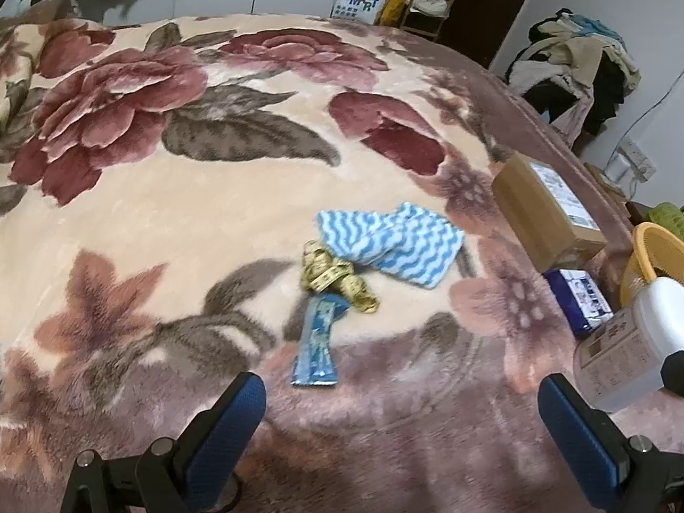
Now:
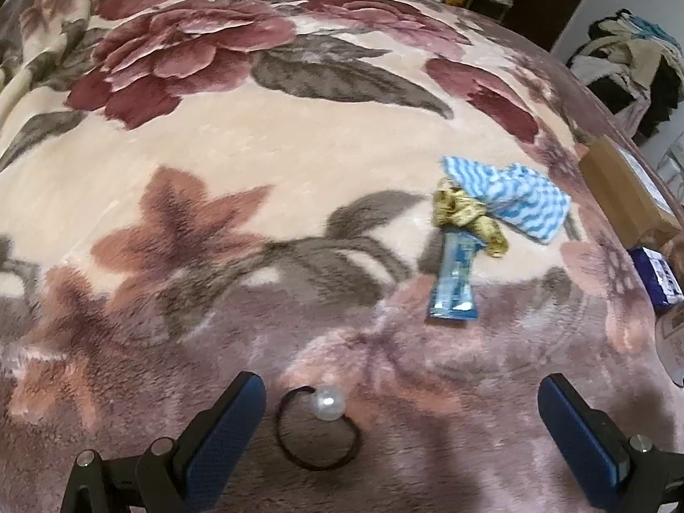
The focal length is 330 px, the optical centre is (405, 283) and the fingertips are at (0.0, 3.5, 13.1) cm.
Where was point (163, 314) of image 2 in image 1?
[89, 389]
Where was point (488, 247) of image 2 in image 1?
[355, 305]
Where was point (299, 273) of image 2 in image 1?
[181, 351]
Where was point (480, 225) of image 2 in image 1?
[344, 285]
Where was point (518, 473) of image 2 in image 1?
out of view
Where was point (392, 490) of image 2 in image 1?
out of view
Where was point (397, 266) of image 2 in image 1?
[263, 336]
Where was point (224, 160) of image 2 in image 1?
[131, 239]
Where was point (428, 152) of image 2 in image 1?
[308, 209]
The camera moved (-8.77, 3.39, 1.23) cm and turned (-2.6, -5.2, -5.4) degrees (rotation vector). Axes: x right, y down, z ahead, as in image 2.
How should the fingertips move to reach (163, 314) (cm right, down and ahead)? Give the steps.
Same point in image 1: (89, 389)
Lens distortion: too large to triangulate
Estimated depth ≈ 17.5 cm
Right of the camera ≈ -16.1 cm
Down from the camera ≈ 2.0 cm
Offset = (right, down, depth) − fingertips = (-16.1, 2.0, 17.5) − (0.0, 3.5, 13.1) = (-16.1, -1.5, 4.4) cm
Is that point where the fingertips would close? no
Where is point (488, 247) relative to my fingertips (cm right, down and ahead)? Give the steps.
Same point in image 1: (355, 305)
Lens distortion: small
Without the rotation = (355, 305) rotated by (2.6, 5.2, 5.4) degrees = (384, 287)
Parallax in x = 384 − 488 = -104 px
Pixels from centre = 384 − 405 = -21 px
Depth = (focal length × move right − pixels from centre × move ahead) ÷ parallax = (330 × (-8.77) − (-21) × 1.23) ÷ (-104) = (-2894.1 − (-25.83)) ÷ (-104) = -2868.27 ÷ (-104) = 27.6 cm
Right of the camera ≈ 7.1 cm
Down from the camera ≈ -3.1 cm
Offset = (right, down, depth) − fingertips = (7.1, -3.1, 27.6) − (0.0, 3.5, 13.1) = (7.1, -6.6, 14.5) cm
Is that point where the fingertips would close? no
